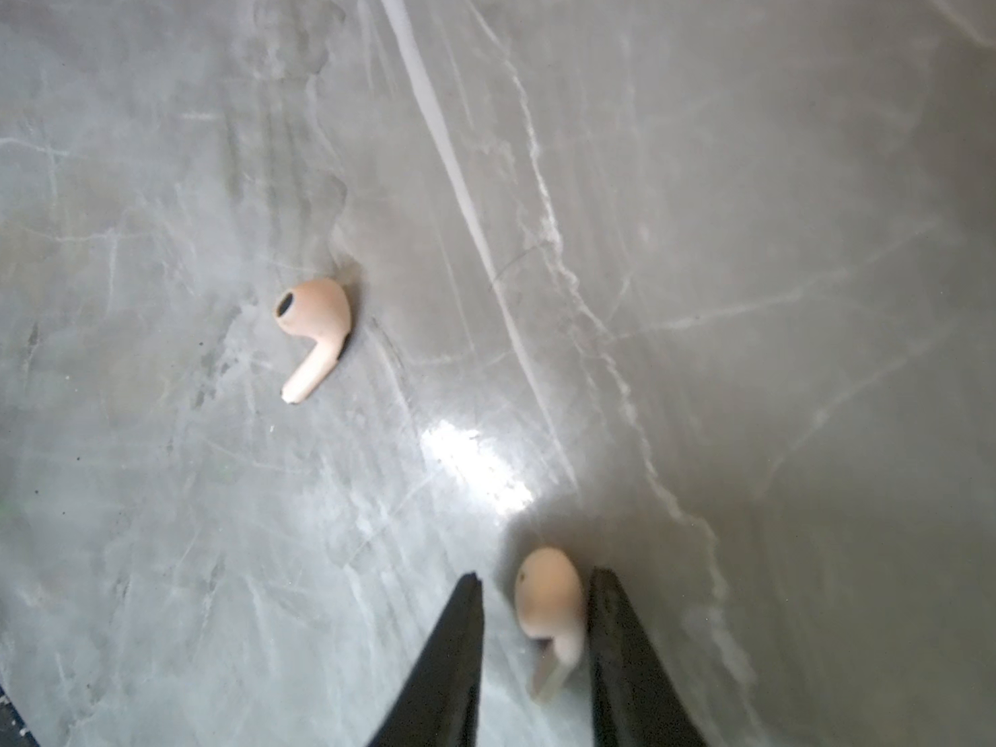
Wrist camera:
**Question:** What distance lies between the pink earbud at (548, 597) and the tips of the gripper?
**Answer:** 0.6cm

